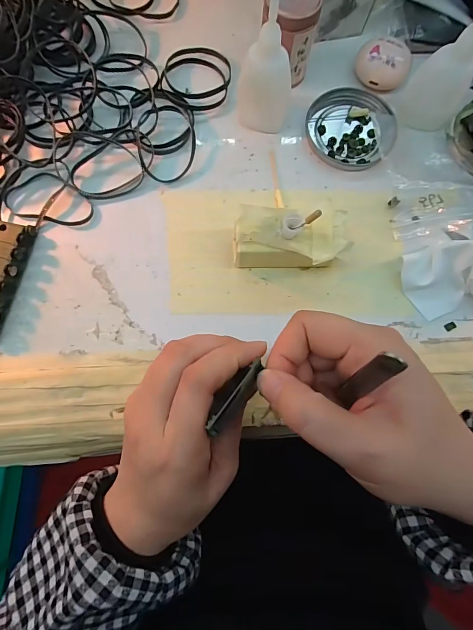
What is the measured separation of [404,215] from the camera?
295mm

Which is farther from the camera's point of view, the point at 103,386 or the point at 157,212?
the point at 157,212

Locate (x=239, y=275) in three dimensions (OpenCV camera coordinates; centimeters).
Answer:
(0.3, -3.2, 28.6)

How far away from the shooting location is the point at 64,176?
0.289 metres

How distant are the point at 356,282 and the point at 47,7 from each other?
1.179 feet

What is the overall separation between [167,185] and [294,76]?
0.502 ft

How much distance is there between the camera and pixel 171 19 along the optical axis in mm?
343

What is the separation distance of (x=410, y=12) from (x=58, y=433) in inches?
19.28

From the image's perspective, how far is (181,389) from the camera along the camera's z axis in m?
0.173

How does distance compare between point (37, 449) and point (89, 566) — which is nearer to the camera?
point (89, 566)

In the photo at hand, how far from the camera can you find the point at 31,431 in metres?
0.251

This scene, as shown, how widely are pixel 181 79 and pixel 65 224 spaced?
174mm

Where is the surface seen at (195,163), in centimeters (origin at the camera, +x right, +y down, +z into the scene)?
(-3.5, -13.3, 30.7)

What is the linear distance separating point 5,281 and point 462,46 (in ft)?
1.252

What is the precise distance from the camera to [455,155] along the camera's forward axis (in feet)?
1.014

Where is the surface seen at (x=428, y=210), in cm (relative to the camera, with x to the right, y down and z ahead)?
(16.0, -8.7, 29.3)

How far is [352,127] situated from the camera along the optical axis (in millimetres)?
318

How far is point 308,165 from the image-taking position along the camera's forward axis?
0.311 meters

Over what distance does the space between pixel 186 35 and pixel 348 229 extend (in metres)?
0.251

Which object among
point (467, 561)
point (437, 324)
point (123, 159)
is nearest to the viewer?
point (467, 561)

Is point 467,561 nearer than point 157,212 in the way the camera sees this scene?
Yes

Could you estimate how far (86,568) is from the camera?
0.611 feet

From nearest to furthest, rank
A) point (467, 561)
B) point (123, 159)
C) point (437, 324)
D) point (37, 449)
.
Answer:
point (467, 561) → point (37, 449) → point (437, 324) → point (123, 159)
